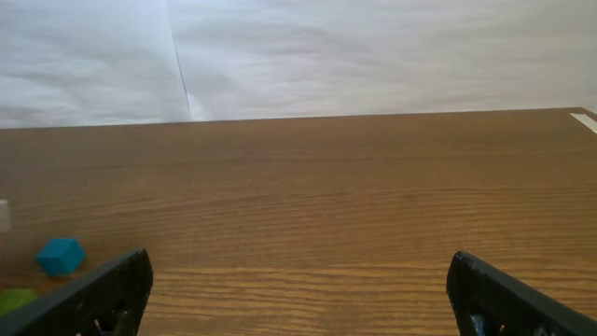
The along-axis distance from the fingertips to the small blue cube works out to 15 centimetres.
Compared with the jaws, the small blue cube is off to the left.
